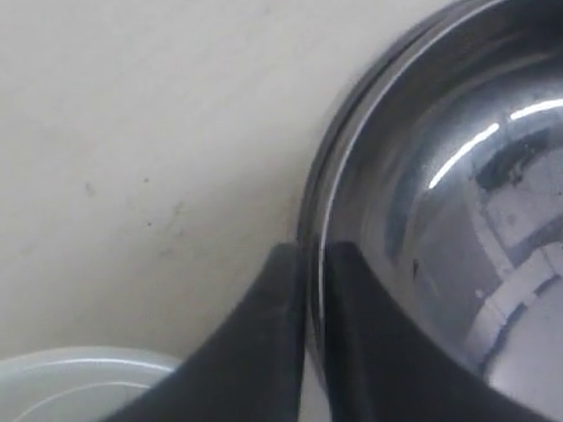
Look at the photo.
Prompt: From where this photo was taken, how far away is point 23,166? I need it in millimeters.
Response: Roughly 198 millimeters.

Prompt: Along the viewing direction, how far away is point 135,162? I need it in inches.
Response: Roughly 7.9 inches.

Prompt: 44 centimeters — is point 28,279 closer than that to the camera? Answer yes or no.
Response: Yes.

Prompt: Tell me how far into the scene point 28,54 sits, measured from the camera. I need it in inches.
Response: Roughly 7.7 inches.

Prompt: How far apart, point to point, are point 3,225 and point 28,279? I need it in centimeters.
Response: Roughly 1.8 centimeters.

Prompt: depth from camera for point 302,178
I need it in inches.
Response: Roughly 8.1 inches.

